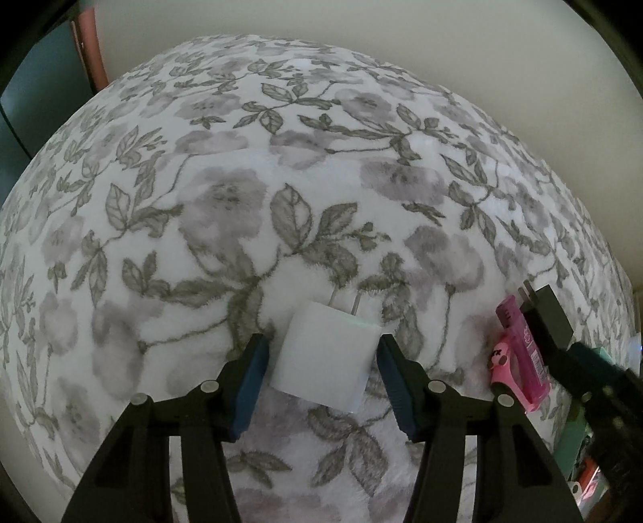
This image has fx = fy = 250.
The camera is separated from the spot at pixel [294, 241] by 15 centimeters.
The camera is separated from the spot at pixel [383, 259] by 15 centimeters.
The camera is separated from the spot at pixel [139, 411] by 6 centimeters.
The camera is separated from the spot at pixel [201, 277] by 13 centimeters.
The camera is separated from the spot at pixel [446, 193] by 18 centimeters.
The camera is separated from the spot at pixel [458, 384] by 13 centimeters.
